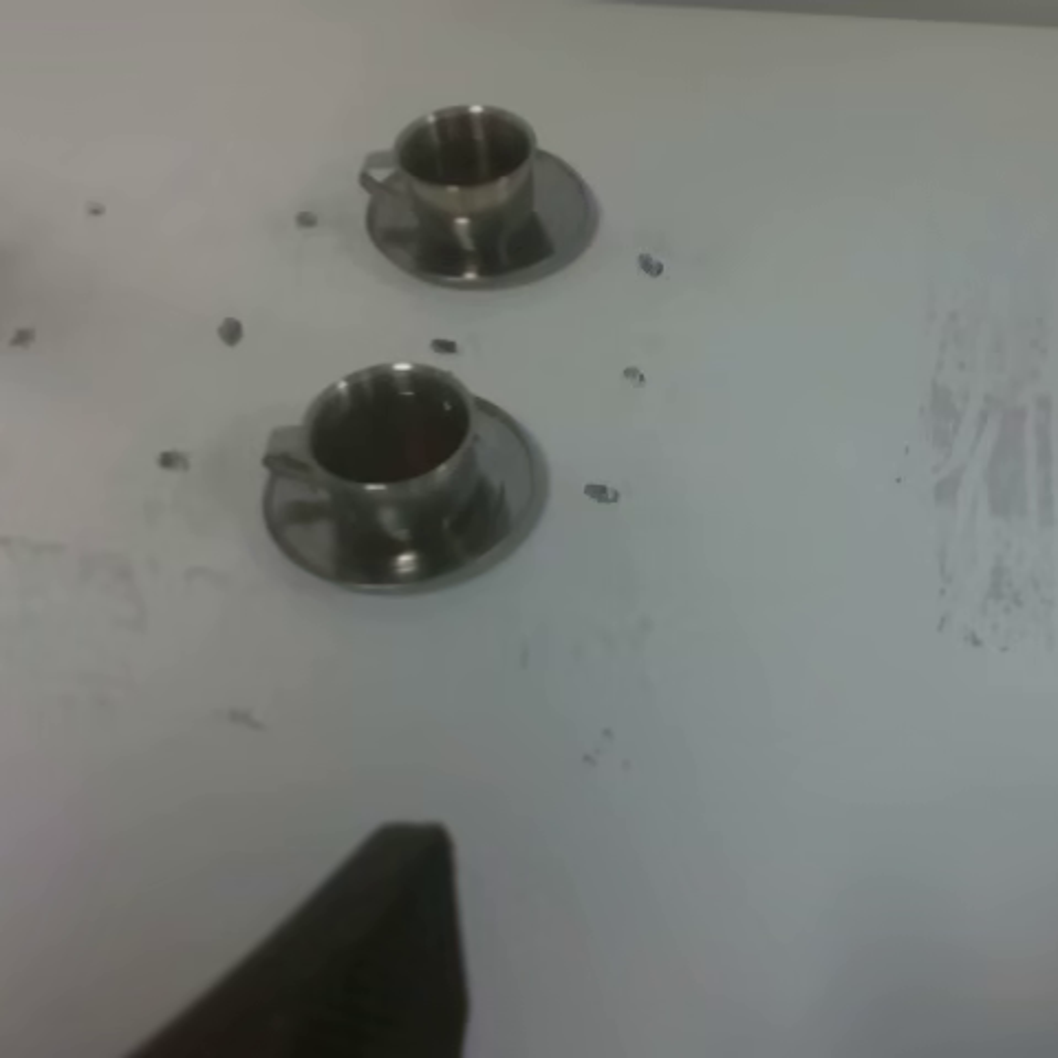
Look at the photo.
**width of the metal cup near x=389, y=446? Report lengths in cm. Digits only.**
6.1

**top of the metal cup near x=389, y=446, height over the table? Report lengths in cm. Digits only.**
4.3

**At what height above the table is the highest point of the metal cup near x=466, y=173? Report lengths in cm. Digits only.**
4.3

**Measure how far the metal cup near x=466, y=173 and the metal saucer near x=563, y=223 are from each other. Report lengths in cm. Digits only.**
4.5

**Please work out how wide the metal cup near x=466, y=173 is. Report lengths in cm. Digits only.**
6.2

